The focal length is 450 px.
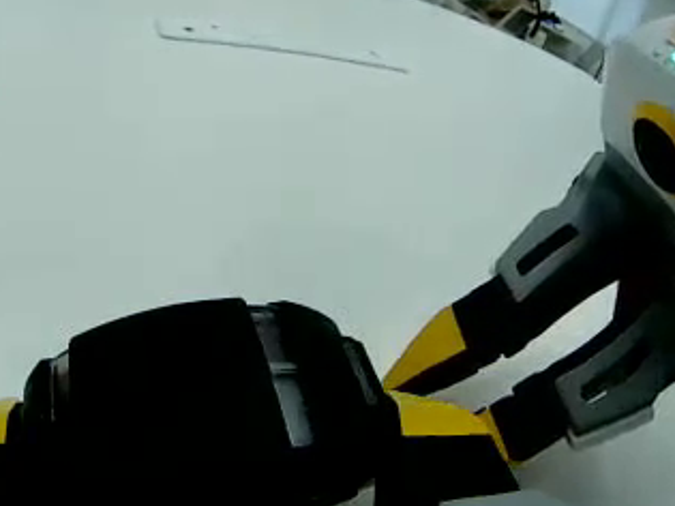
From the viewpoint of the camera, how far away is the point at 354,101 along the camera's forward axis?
0.402 meters

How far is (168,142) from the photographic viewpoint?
25.7 cm

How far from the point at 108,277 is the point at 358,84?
344 millimetres

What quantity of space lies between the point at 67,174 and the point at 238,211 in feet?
0.313

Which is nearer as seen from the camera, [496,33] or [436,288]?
[436,288]

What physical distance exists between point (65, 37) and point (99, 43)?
35mm

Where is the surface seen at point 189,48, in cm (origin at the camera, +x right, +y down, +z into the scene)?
(-13.1, -18.7, 37.0)

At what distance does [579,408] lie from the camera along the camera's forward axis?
13.0 cm

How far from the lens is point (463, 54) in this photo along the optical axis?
75.5cm

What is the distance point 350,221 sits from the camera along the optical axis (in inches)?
10.59

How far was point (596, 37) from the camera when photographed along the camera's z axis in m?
5.093

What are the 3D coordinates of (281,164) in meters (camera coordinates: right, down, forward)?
(-0.035, -0.057, 0.285)

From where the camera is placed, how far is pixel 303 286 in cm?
21.9

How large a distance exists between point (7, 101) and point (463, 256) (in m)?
0.314

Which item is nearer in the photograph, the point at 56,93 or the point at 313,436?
the point at 313,436

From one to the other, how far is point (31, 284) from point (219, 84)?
23.7cm

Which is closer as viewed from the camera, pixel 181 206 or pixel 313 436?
pixel 313 436

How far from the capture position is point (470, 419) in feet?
0.324

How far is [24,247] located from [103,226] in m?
0.040

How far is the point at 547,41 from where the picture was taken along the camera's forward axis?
194.73 inches

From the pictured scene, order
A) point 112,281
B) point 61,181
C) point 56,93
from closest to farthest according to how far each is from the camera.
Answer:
point 112,281, point 61,181, point 56,93

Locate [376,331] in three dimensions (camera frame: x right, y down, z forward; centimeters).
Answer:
(1.9, 3.7, 21.6)

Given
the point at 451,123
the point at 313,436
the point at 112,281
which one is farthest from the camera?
the point at 451,123
